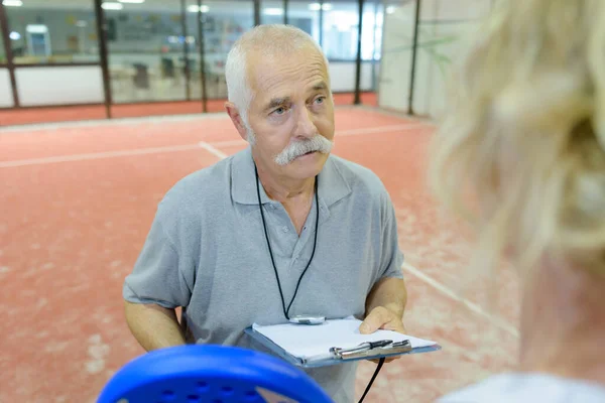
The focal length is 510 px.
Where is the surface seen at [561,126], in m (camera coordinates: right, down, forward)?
(0.22, -0.06, 0.44)

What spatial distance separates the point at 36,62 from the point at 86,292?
9344 millimetres

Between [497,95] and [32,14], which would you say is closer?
[497,95]

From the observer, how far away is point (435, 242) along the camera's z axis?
13.8 feet

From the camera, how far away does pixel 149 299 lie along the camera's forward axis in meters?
1.53

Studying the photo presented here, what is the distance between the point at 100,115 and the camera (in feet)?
34.6

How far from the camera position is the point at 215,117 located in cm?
1041

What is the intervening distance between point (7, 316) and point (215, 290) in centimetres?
227

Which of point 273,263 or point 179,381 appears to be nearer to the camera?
point 179,381

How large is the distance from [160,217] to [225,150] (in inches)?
229

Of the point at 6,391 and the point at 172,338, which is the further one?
the point at 6,391

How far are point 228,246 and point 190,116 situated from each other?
9309 millimetres

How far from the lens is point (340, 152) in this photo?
7316 mm

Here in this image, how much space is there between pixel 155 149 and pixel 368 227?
20.2 ft

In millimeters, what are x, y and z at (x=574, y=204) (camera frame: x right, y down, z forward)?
(232, 2, 439)

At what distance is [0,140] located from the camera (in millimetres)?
7926

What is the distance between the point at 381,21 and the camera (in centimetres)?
1184

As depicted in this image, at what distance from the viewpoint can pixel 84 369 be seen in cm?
269

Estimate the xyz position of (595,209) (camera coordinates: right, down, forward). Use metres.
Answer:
(0.24, 0.01, 0.43)

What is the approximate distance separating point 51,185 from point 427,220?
391 cm

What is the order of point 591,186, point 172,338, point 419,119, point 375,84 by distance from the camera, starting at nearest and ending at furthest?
point 591,186 < point 172,338 < point 419,119 < point 375,84

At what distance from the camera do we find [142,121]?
32.2 feet

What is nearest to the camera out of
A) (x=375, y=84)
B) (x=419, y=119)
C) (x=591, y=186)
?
(x=591, y=186)
